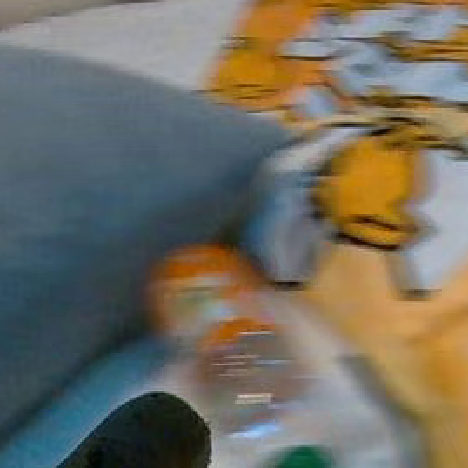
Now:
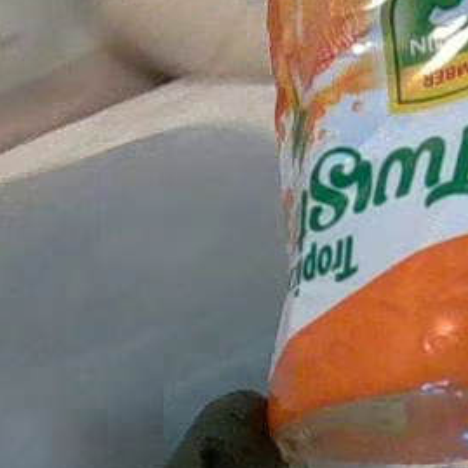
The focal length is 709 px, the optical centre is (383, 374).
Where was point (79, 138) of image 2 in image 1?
out of view
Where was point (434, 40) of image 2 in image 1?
out of view
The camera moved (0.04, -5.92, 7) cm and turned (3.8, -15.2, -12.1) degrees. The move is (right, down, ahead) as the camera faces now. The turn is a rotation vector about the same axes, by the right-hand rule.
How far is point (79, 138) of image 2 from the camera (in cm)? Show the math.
Match in image 1: out of view, so can't triangulate
Depth: about 101.7 cm
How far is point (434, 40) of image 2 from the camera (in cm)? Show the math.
Match in image 1: out of view, so can't triangulate
Depth: about 8.0 cm
